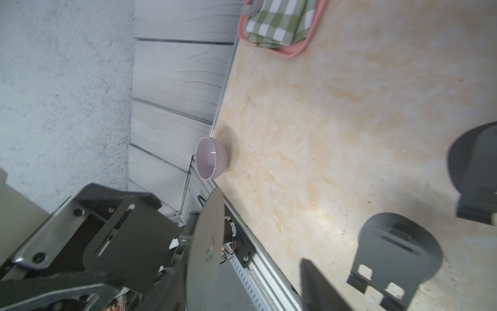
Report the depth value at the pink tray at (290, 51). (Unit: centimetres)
About 34.2 cm from the camera.

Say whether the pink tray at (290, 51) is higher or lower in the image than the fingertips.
In the image, the pink tray at (290, 51) appears higher than the fingertips.

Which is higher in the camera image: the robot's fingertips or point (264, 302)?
In the camera image, the robot's fingertips appear higher than point (264, 302).

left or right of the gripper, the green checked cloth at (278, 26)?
right

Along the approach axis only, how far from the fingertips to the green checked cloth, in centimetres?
35.6 cm.

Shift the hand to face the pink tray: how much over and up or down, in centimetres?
Adjust 8.7 cm right and 12.2 cm up.

